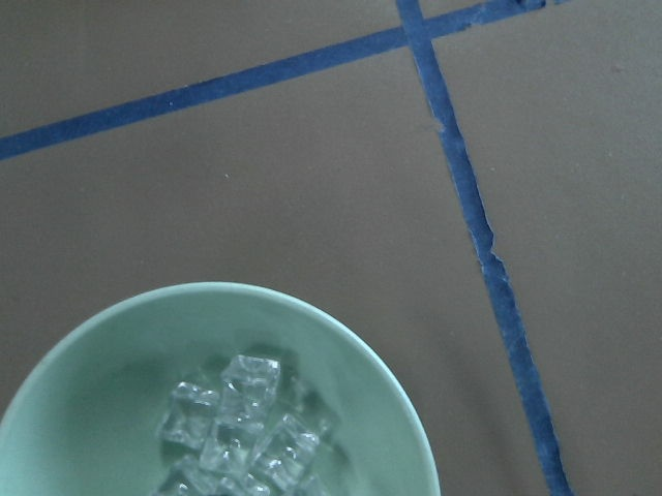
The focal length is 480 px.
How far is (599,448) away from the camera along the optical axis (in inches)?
7.50

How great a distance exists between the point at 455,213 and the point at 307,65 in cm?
9.2

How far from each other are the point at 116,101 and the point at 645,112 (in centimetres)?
23.2

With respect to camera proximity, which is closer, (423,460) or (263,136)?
(423,460)

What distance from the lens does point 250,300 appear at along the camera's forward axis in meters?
0.150

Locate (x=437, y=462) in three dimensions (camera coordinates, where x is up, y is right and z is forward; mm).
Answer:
(-87, 42, 191)

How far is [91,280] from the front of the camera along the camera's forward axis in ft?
0.668

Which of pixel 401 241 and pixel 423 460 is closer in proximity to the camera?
pixel 423 460

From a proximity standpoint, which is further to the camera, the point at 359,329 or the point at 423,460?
the point at 359,329

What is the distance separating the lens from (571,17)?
0.212m

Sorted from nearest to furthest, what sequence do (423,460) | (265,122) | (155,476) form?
(423,460) < (155,476) < (265,122)

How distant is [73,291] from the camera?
20.3 centimetres

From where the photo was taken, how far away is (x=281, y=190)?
0.206 m

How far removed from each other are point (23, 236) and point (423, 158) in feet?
0.578

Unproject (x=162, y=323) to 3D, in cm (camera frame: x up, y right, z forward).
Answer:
(-2.6, -5.6, 15.8)

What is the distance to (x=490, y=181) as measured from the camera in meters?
0.204

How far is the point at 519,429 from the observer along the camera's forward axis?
0.630ft

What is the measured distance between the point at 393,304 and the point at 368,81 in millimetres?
98

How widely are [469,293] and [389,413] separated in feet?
0.223

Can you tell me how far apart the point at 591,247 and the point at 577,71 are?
78 millimetres

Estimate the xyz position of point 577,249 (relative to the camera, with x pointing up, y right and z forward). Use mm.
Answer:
(-1, 103, 200)

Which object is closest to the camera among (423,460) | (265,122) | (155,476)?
(423,460)

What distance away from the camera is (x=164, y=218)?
0.675ft
